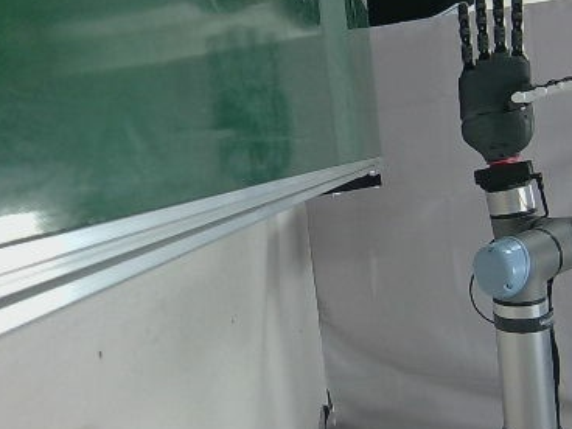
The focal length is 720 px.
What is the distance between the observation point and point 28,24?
0.592 ft

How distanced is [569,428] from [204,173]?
1.414 m

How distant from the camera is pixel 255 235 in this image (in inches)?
45.29

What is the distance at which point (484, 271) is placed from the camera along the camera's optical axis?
0.993 m

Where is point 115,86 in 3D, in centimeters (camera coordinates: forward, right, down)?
(22.6, -5.3, -4.0)

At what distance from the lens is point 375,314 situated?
1.550m

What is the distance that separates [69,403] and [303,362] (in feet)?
2.821

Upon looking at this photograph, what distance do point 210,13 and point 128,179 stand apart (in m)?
0.133

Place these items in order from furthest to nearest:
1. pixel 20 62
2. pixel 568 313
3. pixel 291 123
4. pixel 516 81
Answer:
pixel 568 313, pixel 516 81, pixel 291 123, pixel 20 62

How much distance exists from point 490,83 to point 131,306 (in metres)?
0.683

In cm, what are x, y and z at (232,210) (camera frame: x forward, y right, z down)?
(33.9, -2.5, -0.2)

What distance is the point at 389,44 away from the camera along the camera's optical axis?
4.829ft

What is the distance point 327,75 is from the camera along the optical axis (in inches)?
27.93

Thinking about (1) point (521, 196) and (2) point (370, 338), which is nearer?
(1) point (521, 196)

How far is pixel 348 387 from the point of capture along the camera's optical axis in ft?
5.194

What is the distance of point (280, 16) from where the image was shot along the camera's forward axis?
494 mm

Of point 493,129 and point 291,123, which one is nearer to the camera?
point 291,123

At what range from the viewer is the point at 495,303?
102.9 centimetres

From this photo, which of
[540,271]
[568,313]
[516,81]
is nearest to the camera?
[540,271]

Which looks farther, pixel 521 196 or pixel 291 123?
pixel 521 196

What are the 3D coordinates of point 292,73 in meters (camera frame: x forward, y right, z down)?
(0.524, 0.005, -0.103)

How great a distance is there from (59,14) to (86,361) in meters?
0.454

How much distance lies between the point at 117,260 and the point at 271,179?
0.214m
